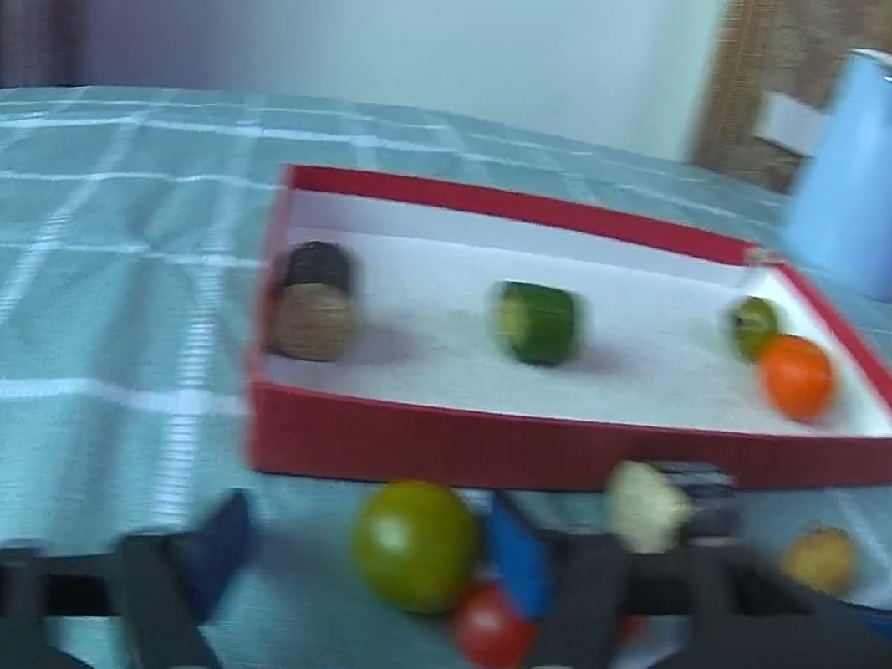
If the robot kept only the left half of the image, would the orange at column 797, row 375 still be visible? no
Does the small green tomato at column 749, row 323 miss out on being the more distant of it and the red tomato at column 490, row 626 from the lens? no
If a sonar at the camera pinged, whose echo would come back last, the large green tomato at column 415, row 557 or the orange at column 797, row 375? the orange
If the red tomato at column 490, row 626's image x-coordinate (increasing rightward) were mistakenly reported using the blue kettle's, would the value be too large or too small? too large
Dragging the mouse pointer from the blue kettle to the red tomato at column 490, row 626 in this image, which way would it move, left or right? left
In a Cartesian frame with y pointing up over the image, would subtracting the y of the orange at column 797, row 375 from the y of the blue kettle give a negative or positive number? positive
